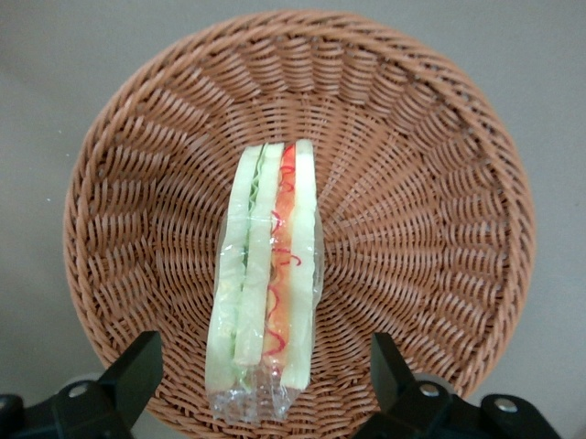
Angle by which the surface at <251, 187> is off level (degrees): 46 degrees
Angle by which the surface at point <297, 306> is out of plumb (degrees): 47 degrees
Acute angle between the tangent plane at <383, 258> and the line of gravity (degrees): 83 degrees
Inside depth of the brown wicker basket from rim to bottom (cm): 4.5 centimeters
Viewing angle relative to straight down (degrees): 10 degrees
